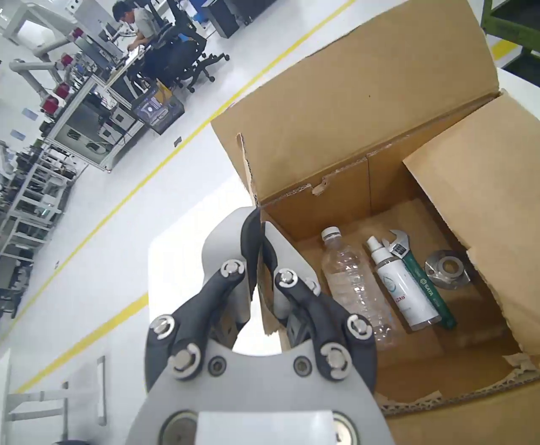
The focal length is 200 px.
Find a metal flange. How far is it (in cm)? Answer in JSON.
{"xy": [447, 268], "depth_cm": 25.3}
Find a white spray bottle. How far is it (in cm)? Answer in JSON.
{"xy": [400, 290], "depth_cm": 25.3}
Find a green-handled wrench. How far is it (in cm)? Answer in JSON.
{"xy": [422, 281], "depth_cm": 25.4}
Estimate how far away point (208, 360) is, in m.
0.063
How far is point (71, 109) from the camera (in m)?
2.425
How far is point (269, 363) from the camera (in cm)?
6.2
